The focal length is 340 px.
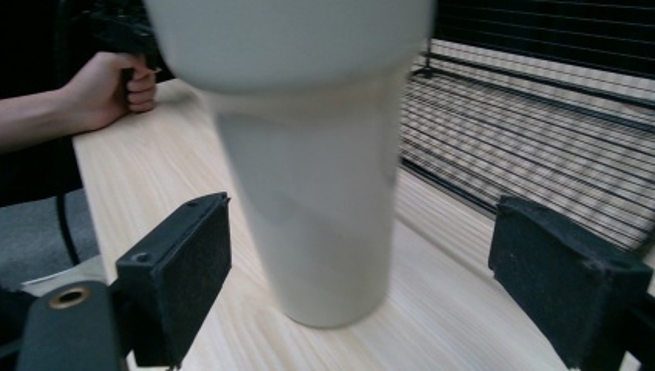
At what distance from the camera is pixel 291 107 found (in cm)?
10.9

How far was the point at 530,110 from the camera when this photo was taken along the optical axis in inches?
14.44

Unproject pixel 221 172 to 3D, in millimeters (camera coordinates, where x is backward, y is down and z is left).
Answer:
(-325, -12, 102)

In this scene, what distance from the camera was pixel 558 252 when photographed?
0.233 ft

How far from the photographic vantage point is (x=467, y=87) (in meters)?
0.43

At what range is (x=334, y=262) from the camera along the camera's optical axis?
156mm

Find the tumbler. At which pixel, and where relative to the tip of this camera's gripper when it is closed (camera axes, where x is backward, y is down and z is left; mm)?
[309,178], offset (-15, -9, 15)

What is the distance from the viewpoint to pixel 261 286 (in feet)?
0.71

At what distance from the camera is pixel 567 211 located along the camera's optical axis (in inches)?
9.64

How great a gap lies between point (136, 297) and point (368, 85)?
0.290ft

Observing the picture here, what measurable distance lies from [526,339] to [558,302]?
13.0 cm

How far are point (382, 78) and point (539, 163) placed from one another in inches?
9.60

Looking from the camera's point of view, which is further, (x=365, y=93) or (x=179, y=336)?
(x=365, y=93)

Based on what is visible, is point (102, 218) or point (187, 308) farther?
point (102, 218)

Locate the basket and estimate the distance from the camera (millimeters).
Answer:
(541, 122), 345 millimeters

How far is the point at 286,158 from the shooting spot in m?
0.12

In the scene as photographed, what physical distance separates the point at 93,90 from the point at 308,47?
0.42 m

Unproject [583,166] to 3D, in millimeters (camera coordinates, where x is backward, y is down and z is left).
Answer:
(-283, -16, -218)

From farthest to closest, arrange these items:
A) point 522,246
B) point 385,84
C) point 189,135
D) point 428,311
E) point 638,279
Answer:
point 189,135 > point 428,311 > point 385,84 > point 522,246 > point 638,279
